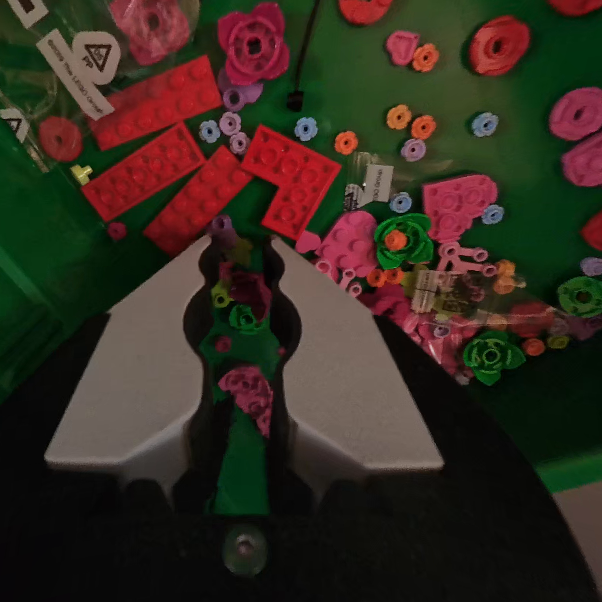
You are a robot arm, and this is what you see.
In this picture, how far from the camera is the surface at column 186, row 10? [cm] 10.2 cm.
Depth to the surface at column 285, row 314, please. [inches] 4.0 in.
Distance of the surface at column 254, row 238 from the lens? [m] 0.153 m.
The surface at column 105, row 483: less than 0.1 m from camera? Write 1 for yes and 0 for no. 1
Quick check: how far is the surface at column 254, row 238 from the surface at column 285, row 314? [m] 0.060 m.
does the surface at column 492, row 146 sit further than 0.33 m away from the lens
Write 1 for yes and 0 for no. 0
